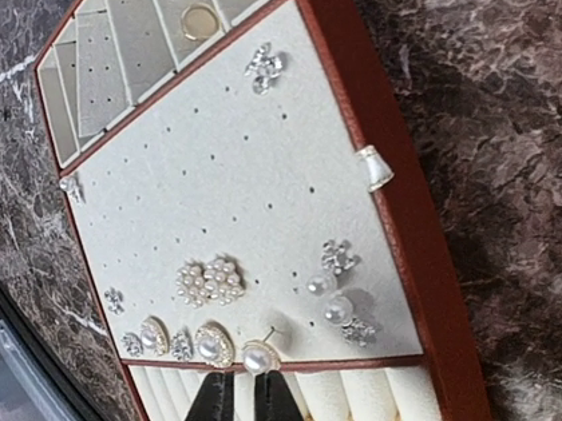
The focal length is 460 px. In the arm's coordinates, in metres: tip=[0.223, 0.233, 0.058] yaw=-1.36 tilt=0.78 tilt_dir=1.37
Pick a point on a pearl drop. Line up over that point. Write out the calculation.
Pearl drop: at (339, 306)
Going straight down, the gripper lands at: (311, 342)
Error right in the picture ≈ 0.011 m
Error up in the picture ≈ 0.016 m
Picture right, in the arm's axes = (cos(yaw), sin(yaw)) = (cos(-1.36), sin(-1.36)) = (0.209, -0.978)
Picture up, in the arm's axes = (-sin(yaw), cos(yaw)) = (0.978, 0.209)
Move = error right × picture right + error up × picture up = 0.011 × (0.209, -0.978) + 0.016 × (0.978, 0.209) = (0.018, -0.007) m
Target = tip + move = (0.223, 0.233) + (0.018, -0.007) = (0.241, 0.226) m
Distance to move = √(0.018² + (-0.007)²) = 0.019 m
Lined up before moving (within 0.02 m)? 0.019 < 0.02, so yes
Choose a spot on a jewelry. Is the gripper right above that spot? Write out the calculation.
Jewelry: at (214, 344)
Going straight down, the gripper lands at: (311, 342)
Error right in the picture ≈ -0.034 m
Error up in the picture ≈ -0.014 m
Picture right, in the arm's axes = (cos(yaw), sin(yaw)) = (cos(-1.36), sin(-1.36)) = (0.209, -0.978)
Picture up, in the arm's axes = (-sin(yaw), cos(yaw)) = (0.978, 0.209)
Move = error right × picture right + error up × picture up = -0.034 × (0.209, -0.978) + (-0.014) × (0.978, 0.209) = (-0.021, 0.030) m
Target = tip + move = (0.223, 0.233) + (-0.021, 0.030) = (0.202, 0.263) m
Distance to move = √((-0.021)² + 0.030²) = 0.037 m
Lined up (within 0.02 m)? 0.037 ≥ 0.02, so no
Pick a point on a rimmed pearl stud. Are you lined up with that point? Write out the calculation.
Rimmed pearl stud: at (154, 337)
Going straight down, the gripper lands at: (311, 342)
Error right in the picture ≈ -0.067 m
Error up in the picture ≈ -0.026 m
Picture right, in the arm's axes = (cos(yaw), sin(yaw)) = (cos(-1.36), sin(-1.36)) = (0.209, -0.978)
Picture up, in the arm's axes = (-sin(yaw), cos(yaw)) = (0.978, 0.209)
Move = error right × picture right + error up × picture up = -0.067 × (0.209, -0.978) + (-0.026) × (0.978, 0.209) = (-0.039, 0.060) m
Target = tip + move = (0.223, 0.233) + (-0.039, 0.060) = (0.184, 0.293) m
Distance to move = √((-0.039)² + 0.060²) = 0.072 m
Lined up (within 0.02 m)? 0.072 ≥ 0.02, so no
